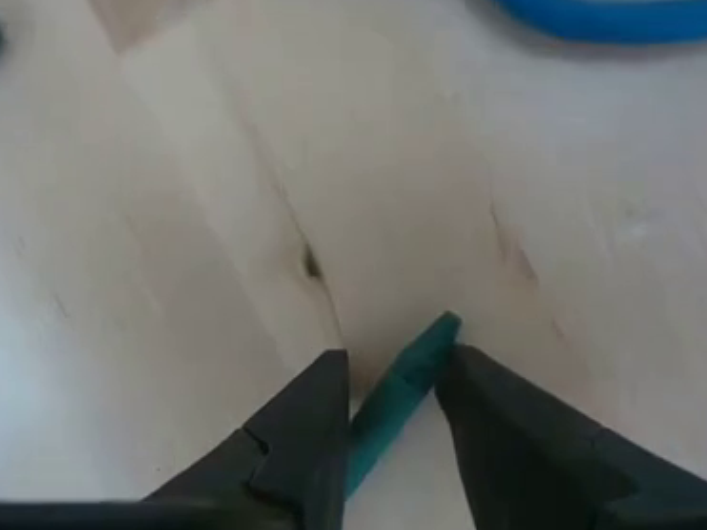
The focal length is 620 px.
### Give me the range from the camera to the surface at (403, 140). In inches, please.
~3.4 inches

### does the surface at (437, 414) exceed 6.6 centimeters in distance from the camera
yes

